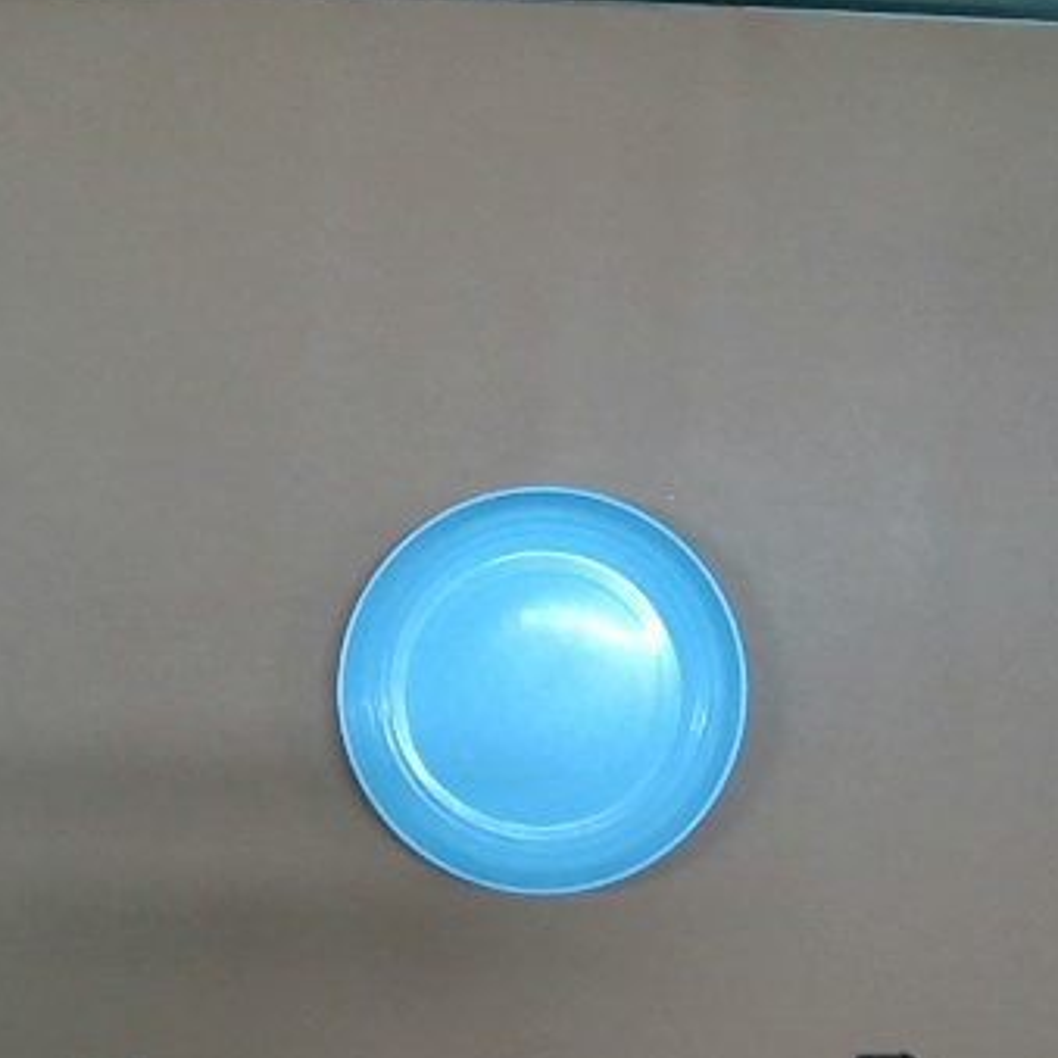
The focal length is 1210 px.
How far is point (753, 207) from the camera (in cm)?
61.0
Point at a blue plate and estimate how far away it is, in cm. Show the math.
Position in the image: (547, 688)
Endpoints: (338, 691), (747, 691)
Span in the image = 747 − 338 = 409 px
True span ≈ 19.8 cm
Distance from the camera = focal length × true span ÷ span in the image = 1210 × 19.8 ÷ 409 = 58.6 cm
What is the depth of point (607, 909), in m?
0.605
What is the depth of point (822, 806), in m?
0.607
